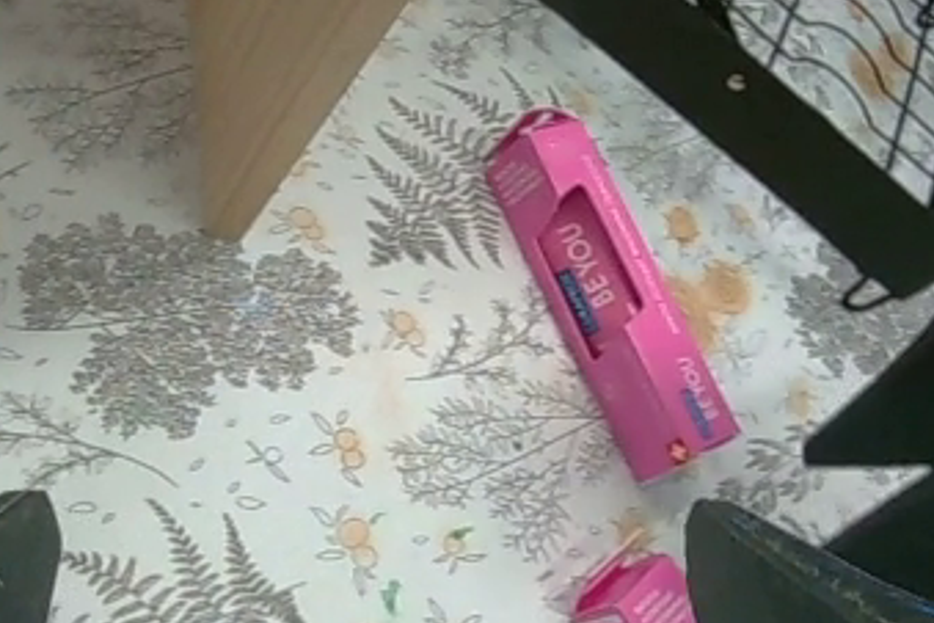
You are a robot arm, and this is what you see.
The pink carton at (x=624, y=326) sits 12.9 inches from the gripper's fingertips.
